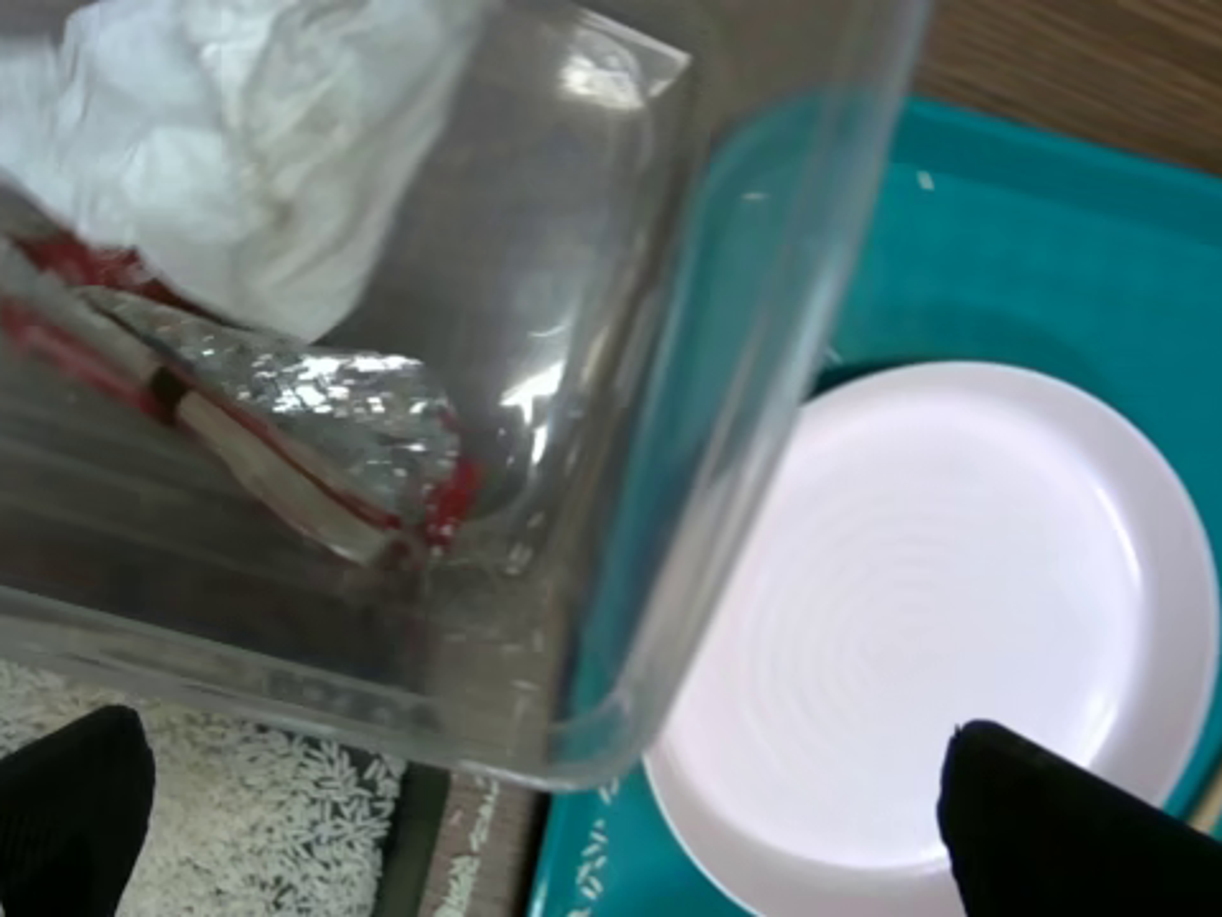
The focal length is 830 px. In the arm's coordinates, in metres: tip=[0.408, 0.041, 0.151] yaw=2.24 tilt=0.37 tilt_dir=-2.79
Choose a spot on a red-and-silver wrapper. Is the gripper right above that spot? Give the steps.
Red-and-silver wrapper: pixel (296, 419)
Going straight down, the gripper lands at: (483, 519)
Error right in the image ≈ -0.050 m
Error up in the image ≈ 0.030 m
Image right, in the arm's axes = (cos(yaw), sin(yaw)) = (cos(2.24), sin(2.24)) = (-0.620, 0.784)
Image up, in the arm's axes = (-sin(yaw), cos(yaw)) = (-0.784, -0.620)
Move = error right × image right + error up × image up = -0.050 × (-0.620, 0.784) + 0.030 × (-0.784, -0.620) = (0.007, -0.058) m
Goal = tip + move = (0.408, 0.041) + (0.007, -0.058) = (0.415, -0.017) m
Length of the move = √(0.007² + (-0.058)²) = 0.058 m
Lined up (within 0.02 m)? 0.058 ≥ 0.02, so no
